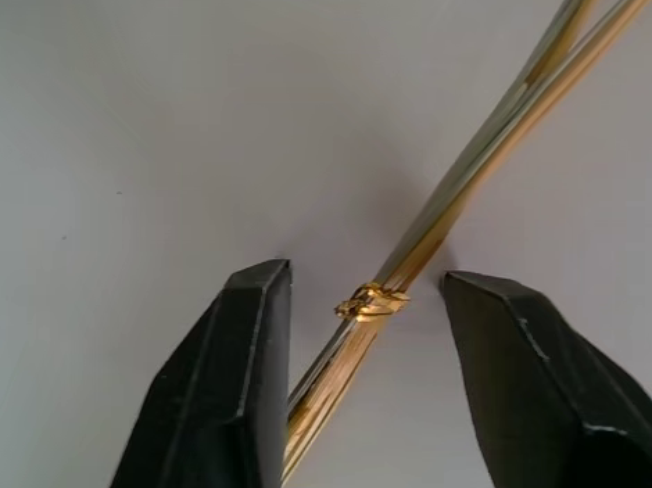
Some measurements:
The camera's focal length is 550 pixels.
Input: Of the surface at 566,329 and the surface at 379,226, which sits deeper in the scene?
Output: The surface at 379,226
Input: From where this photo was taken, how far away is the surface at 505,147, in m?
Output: Approx. 0.098 m
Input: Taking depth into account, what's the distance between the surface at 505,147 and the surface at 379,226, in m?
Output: Approx. 0.027 m
